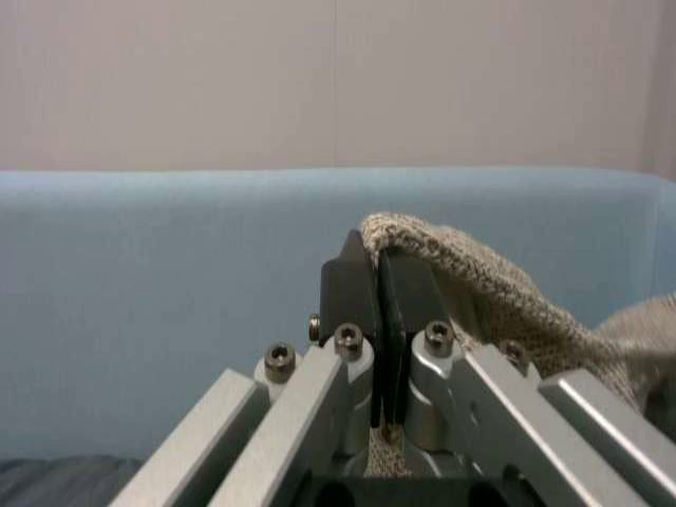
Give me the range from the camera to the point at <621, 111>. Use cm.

It's about 76.0cm away.

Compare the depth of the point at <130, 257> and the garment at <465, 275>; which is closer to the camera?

The garment at <465, 275> is the nearer one.

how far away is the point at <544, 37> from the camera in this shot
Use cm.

It's roughly 72.1cm from the lens.

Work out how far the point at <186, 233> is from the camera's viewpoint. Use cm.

57.3cm or so.

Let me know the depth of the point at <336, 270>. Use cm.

The depth is 11.8cm.

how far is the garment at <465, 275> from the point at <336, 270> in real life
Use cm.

5.6cm or so.

